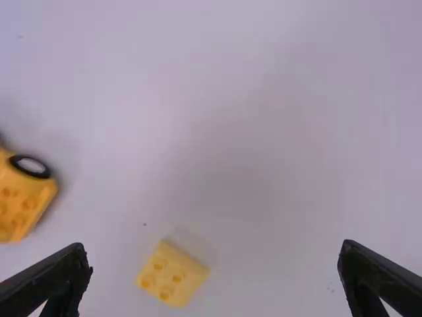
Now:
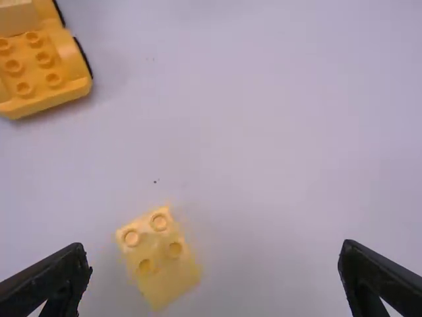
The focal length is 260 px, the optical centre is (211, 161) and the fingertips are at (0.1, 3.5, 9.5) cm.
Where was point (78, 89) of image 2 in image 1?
[48, 197]
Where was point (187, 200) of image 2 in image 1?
[174, 227]
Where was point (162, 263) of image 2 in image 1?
[175, 287]
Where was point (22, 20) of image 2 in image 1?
out of view
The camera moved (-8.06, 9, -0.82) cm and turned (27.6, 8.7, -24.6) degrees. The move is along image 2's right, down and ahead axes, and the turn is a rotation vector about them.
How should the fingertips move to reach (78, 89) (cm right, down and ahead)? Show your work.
Same point in image 1: (48, 197)
Lens distortion: small
With the camera's turn undone = (48, 197) rotated by (-27.6, -8.7, 24.6) degrees = (-72, 245)
Disparity in y = 245 − 89 = 156 px
Pixels from centre = 245 − 161 = 84 px
Depth = (focal length × move down − pixels from centre × move ahead) ÷ disparity = (260 × 9 − 84 × (-0.82)) ÷ 156 = (2340 − (-68.88)) ÷ 156 = 2408.88 ÷ 156 = 15.4 cm
Right of the camera = (x − centre x) × depth ÷ focal length = (78 − 211) × 15.4 ÷ 260 = -7.9 cm
Down from the camera = (y − centre y) × depth ÷ focal length = (89 − 161) × 15.4 ÷ 260 = -4.3 cm
Offset = (right, down, depth) − fingertips = (-7.9, -4.3, 15.4) − (0.1, 3.5, 9.5) = (-8.0, -7.8, 5.9) cm
If I closed now, would that point be between the fingertips? no
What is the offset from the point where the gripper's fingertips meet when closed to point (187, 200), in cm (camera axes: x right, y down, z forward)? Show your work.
Same point in image 1: (174, 227)
Lens distortion: small
With the camera's turn undone = (174, 227) rotated by (-27.6, -8.7, 24.6) degrees = (51, 354)
Disparity in y = 354 − 200 = 154 px
Pixels from centre = 354 − 161 = 193 px
Depth = (focal length × move down − pixels from centre × move ahead) ÷ disparity = (260 × 9 − 193 × (-0.82)) ÷ 154 = (2340 − (-158.26)) ÷ 154 = 2498.26 ÷ 154 = 16.2 cm
Right of the camera = (x − centre x) × depth ÷ focal length = (187 − 211) × 16.2 ÷ 260 = -1.5 cm
Down from the camera = (y − centre y) × depth ÷ focal length = (200 − 161) × 16.2 ÷ 260 = 2.4 cm
Offset = (right, down, depth) − fingertips = (-1.5, 2.4, 16.2) − (0.1, 3.5, 9.5) = (-1.6, -1.1, 6.7) cm
If I closed now, would that point be between the fingertips? no
